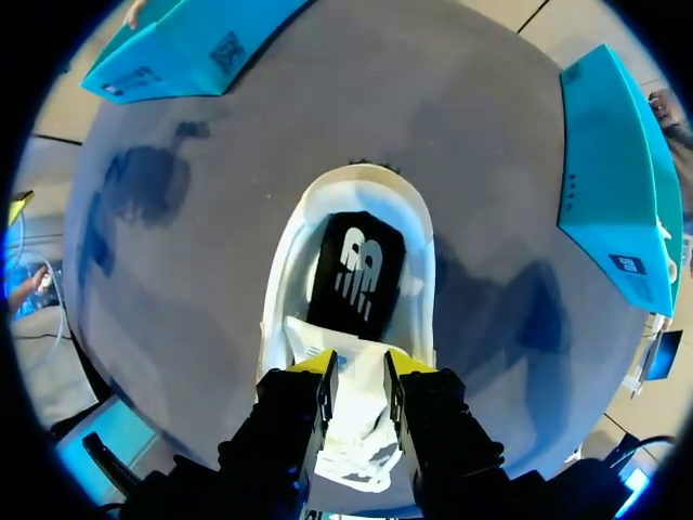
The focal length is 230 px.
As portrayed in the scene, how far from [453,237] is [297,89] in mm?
211

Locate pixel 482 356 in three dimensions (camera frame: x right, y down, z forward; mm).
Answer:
(129, 97, 207)

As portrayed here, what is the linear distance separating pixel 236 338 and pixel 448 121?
302mm

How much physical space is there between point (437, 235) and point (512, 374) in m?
0.199

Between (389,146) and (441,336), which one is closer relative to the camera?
(389,146)

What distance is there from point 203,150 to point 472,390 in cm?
40.0

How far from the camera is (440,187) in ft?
0.607

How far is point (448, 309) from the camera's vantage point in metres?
0.199

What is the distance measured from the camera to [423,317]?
113 mm

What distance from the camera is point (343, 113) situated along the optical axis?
0.175 m

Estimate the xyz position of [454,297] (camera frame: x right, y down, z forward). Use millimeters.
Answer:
(85, 29, 197)

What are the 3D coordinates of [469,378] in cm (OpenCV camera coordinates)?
(11.8, 12.4, 21.0)

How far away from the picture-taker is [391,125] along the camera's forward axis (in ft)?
0.582

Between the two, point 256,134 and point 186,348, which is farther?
point 186,348

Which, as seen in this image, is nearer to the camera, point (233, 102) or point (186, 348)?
point (233, 102)

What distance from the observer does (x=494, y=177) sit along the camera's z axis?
18.4cm

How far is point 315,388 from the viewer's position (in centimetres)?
7.5

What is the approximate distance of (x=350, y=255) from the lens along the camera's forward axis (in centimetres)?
14.9

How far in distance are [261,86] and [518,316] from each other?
37.2 cm

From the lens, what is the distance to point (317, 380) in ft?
0.260

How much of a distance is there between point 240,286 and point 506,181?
279mm
